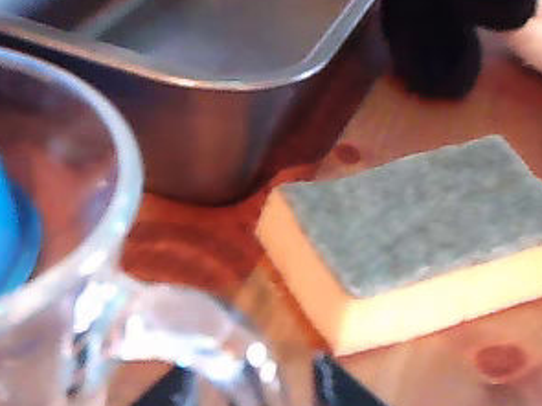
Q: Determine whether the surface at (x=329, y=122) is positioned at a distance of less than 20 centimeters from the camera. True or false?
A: False
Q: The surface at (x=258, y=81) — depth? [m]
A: 0.226 meters
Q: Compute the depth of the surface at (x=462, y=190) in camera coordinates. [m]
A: 0.265 meters
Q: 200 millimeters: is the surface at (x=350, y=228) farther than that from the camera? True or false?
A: True
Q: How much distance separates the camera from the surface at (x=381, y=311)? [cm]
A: 22.9 centimeters
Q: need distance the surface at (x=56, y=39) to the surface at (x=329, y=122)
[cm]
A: 13.4 centimeters
